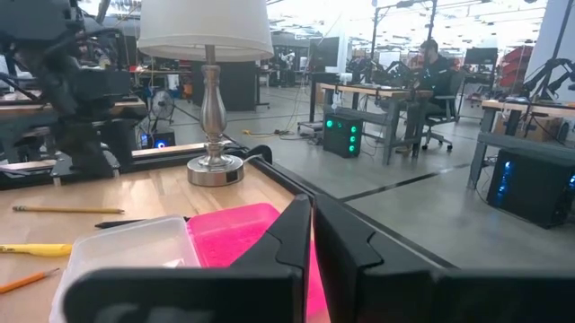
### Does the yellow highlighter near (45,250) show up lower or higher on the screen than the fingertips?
Lower.

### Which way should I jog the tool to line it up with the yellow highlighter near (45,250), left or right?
Left.

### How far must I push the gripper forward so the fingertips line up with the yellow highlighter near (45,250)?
~220 millimetres.

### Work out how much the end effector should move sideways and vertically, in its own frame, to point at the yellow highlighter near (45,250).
Left 332 millimetres and down 191 millimetres.

